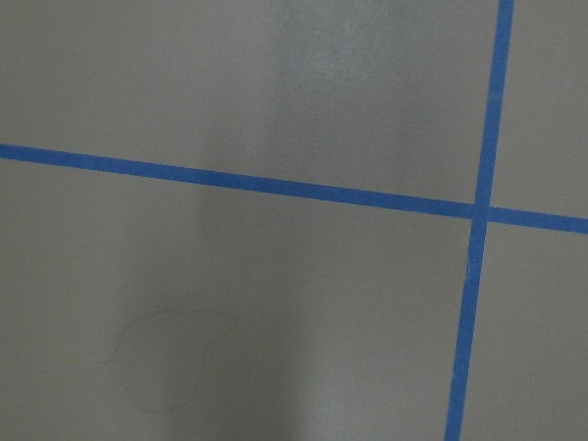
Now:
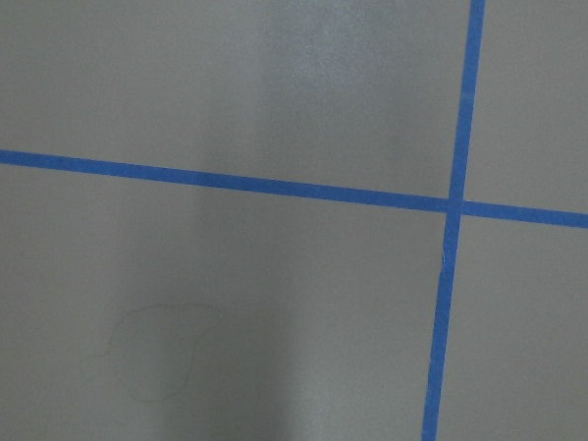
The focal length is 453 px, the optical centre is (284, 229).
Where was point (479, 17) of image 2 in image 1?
[509, 12]
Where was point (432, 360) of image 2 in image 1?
[454, 375]
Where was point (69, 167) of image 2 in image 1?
[75, 164]
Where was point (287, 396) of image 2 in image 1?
[300, 409]
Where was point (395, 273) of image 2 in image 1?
[416, 281]
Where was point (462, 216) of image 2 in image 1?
[489, 223]
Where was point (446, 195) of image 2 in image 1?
[471, 201]
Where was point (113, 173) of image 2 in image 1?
[121, 171]
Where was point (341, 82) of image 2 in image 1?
[362, 79]
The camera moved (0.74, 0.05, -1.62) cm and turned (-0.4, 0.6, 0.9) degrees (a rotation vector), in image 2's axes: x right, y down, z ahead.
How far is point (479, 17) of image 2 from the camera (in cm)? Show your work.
Same point in image 1: (509, 12)
Lens distortion: small
With the camera's turn undone = (509, 12) rotated by (0.4, -0.6, -0.9) degrees = (500, 6)
Shift in x = 500 − 479 = 21 px
Pixels from centre = 500 − 284 = 216 px
Depth = (focal length × move right − pixels from centre × move ahead) ÷ shift = (453 × 0.74 − 216 × (-1.62)) ÷ 21 = (335.22 − (-349.92)) ÷ 21 = 685.14 ÷ 21 = 32.6 cm
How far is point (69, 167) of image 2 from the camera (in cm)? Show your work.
Same point in image 1: (75, 164)
Lens distortion: small
With the camera's turn undone = (75, 164) rotated by (0.4, -0.6, -0.9) degrees = (68, 164)
Shift in y = 164 − 167 = -3 px, too small to triangulate
Estimated depth ≈ 32.9 cm
